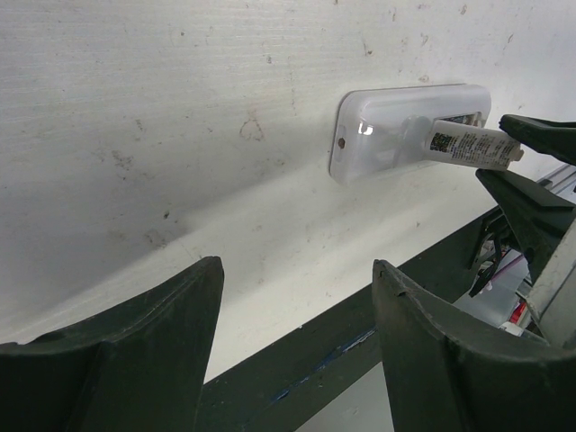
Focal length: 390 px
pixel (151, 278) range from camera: 17 centimetres
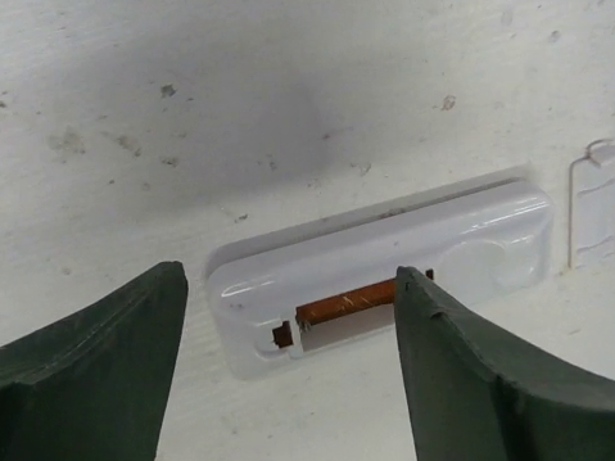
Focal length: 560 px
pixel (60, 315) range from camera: 19 centimetres
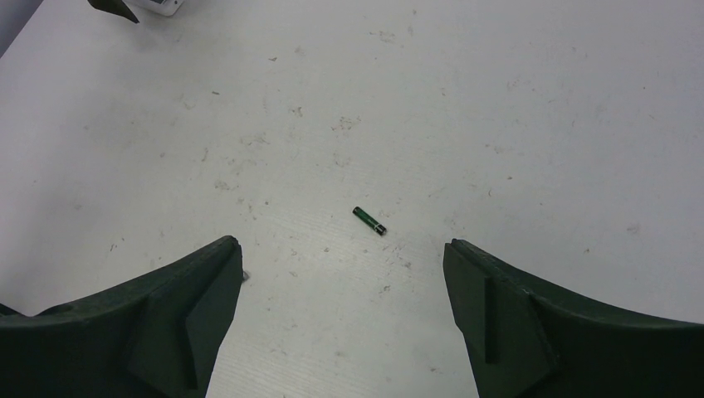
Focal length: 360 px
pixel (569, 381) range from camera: 7 centimetres
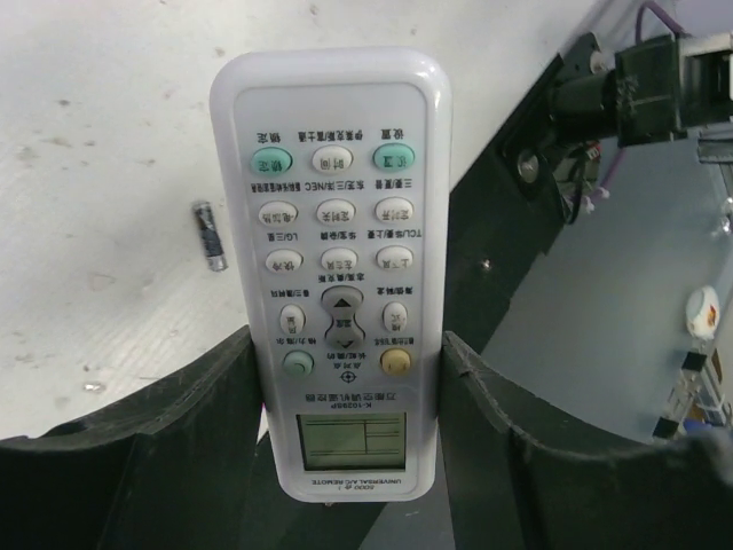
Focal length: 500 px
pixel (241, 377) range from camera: 12 centimetres
